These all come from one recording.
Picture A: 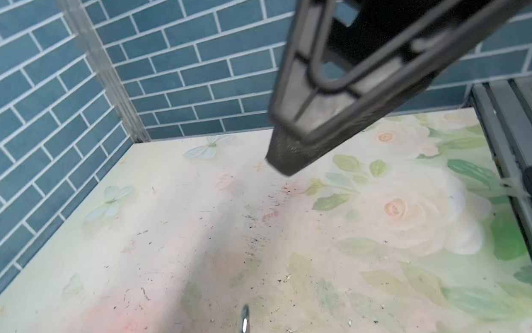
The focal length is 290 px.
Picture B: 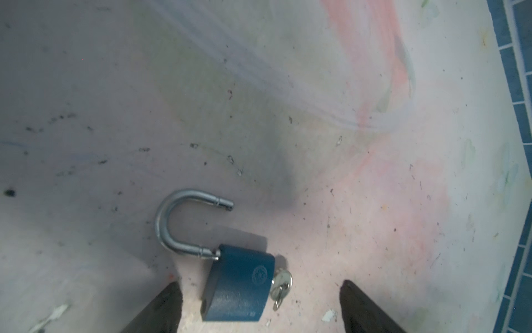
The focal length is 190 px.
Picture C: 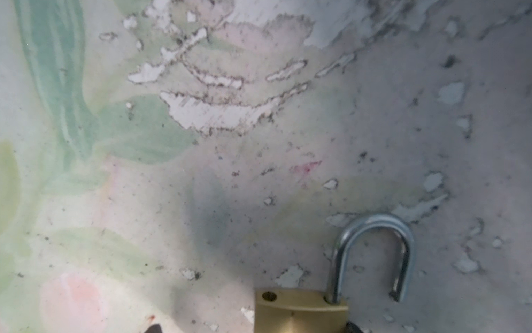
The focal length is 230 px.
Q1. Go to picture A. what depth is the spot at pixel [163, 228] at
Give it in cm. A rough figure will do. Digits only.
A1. 45

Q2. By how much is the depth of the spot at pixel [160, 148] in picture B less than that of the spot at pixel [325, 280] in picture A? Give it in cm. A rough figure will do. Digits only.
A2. 23

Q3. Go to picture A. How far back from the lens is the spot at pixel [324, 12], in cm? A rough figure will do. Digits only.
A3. 8

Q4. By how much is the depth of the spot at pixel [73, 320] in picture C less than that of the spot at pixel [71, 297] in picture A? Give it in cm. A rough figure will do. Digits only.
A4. 28

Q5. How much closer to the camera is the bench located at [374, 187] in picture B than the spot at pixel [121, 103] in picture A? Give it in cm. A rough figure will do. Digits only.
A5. 56

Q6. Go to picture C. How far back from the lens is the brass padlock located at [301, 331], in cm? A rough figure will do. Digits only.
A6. 8

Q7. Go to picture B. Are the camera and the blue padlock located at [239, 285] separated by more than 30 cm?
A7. No.

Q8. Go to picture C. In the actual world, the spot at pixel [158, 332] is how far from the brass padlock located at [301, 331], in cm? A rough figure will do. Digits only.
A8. 5

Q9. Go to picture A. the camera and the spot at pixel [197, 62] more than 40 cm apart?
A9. Yes.

